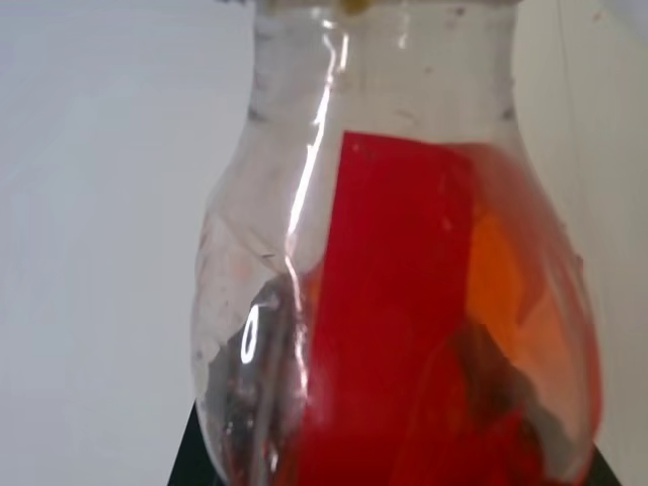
### Give the depth of the spot at pixel (x=613, y=457) relative to the camera. (in cm) No need to be exact. Number only.
21

### What distance is the spot at pixel (x=575, y=184) from the camera at (cm)? No need to be exact. Number only.
24

### camera to the spot at pixel (x=629, y=368) distance pls
(in cm) No need to be exact. Number only.
20

